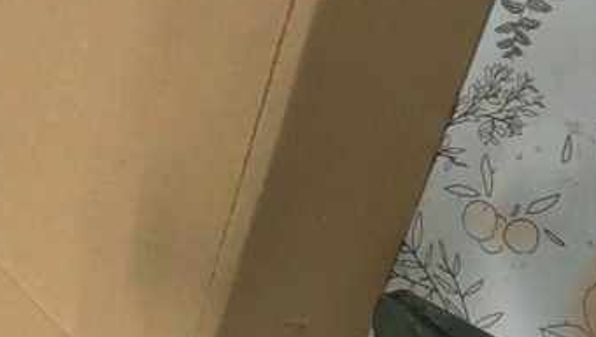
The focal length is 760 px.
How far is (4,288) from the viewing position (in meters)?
0.219

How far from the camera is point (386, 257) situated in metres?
0.200

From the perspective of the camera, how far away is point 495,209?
0.188m

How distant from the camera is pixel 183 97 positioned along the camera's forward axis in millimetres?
167

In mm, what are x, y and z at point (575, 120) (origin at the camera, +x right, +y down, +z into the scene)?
(59, -10, 177)

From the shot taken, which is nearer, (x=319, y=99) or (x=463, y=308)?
(x=319, y=99)

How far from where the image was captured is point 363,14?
15.6cm

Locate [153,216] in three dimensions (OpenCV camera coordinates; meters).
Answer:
(-0.034, 0.011, 0.174)

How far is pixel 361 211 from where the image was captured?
0.601ft

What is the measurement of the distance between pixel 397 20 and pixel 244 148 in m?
0.041

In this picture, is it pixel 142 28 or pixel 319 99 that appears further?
pixel 142 28

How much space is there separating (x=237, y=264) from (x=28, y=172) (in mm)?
85

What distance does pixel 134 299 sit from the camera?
0.178 metres

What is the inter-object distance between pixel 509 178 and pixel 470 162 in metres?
0.010

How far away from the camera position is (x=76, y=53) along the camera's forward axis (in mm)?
194

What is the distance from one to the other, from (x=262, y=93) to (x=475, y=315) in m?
0.079

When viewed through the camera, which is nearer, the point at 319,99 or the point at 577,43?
the point at 319,99

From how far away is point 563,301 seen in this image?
0.177m

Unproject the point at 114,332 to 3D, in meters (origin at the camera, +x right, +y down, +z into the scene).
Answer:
(-0.046, 0.041, 0.183)

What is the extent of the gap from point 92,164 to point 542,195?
0.350 feet

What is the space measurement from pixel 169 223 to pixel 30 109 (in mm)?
68
